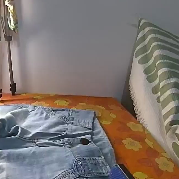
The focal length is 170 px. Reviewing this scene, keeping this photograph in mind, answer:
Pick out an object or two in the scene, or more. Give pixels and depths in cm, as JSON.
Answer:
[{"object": "flowered table", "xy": [134, 140], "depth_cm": 51.4}]

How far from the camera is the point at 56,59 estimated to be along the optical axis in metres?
0.715

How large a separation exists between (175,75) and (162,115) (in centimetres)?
16.2

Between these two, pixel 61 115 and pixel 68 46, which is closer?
pixel 61 115

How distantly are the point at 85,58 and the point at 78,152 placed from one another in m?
0.477

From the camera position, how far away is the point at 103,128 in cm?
54.7

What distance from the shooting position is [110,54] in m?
0.781

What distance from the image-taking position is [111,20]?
729mm

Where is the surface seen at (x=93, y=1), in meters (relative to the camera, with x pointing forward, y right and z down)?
(0.676, 0.042, -0.383)

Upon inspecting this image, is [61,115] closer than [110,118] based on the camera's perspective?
Yes

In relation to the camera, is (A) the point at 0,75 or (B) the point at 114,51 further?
(B) the point at 114,51

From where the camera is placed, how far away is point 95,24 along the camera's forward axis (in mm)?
715

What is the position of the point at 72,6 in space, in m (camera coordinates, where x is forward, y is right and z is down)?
(0.659, -0.046, -0.355)

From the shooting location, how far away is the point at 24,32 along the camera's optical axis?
0.635 m

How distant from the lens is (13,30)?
1.976 feet

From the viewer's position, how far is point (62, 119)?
0.527m

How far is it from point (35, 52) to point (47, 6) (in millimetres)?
206

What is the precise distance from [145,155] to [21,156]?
1.124ft
